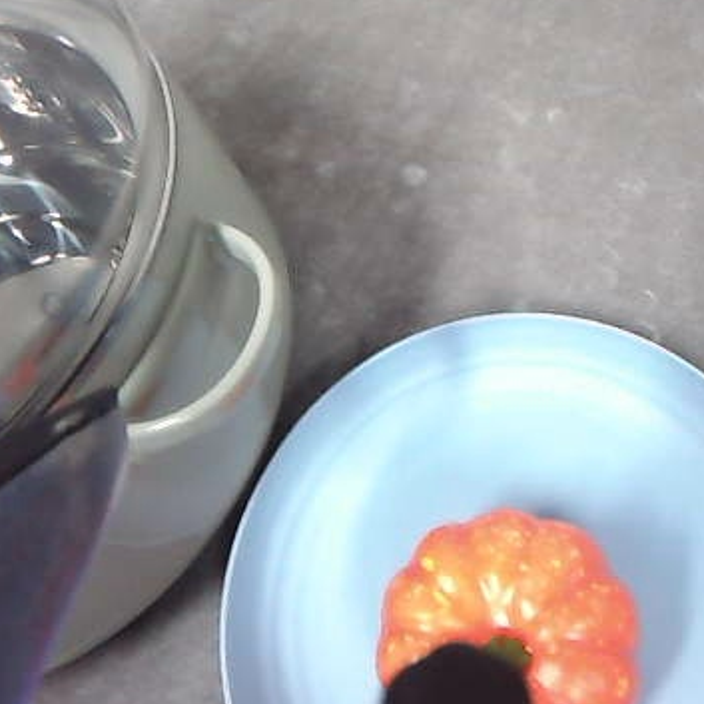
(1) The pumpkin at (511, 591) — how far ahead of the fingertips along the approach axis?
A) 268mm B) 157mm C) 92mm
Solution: C
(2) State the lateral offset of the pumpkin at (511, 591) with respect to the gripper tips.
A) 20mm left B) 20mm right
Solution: B
